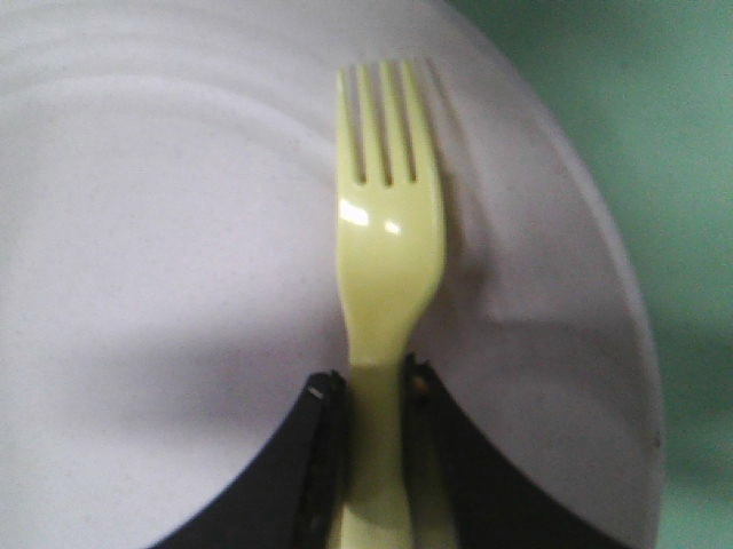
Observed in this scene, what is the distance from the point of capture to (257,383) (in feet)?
0.448

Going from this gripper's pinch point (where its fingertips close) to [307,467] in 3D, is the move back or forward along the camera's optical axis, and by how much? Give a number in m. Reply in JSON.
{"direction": "back", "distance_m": 0.038}

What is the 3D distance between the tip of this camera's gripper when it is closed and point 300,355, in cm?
2.8

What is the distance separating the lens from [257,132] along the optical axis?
0.131 meters

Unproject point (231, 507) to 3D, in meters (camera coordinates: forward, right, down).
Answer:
(0.070, -0.016, 0.030)

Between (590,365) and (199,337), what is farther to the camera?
(199,337)

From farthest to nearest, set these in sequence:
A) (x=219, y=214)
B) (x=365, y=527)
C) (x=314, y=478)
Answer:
(x=219, y=214), (x=365, y=527), (x=314, y=478)

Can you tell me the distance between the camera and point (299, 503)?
0.228 feet

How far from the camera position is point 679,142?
12.8cm

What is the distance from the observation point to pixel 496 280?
0.124 m

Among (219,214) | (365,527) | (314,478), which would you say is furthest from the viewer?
(219,214)

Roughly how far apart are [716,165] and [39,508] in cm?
18.1

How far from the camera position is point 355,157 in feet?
0.390

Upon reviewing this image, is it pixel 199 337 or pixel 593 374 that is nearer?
pixel 593 374

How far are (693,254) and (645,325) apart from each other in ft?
0.063

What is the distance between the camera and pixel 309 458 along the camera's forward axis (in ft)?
0.265

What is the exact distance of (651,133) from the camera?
12.8 cm

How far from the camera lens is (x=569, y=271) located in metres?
0.117

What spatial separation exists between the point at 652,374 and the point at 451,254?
56 mm

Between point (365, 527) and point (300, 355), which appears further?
point (300, 355)

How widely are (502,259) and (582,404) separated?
34 millimetres

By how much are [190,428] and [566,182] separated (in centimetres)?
10.4

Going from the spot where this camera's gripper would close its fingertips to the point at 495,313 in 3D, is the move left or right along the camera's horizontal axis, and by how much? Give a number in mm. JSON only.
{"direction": "right", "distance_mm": 26}

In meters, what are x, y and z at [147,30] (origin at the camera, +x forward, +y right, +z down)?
(0.129, -0.049, -0.052)

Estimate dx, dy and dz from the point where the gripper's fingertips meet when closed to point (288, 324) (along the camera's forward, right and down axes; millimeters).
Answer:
(18, -21, -17)

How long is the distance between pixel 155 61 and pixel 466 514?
0.378 ft

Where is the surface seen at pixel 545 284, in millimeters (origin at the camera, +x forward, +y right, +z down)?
(119, 38, 5)
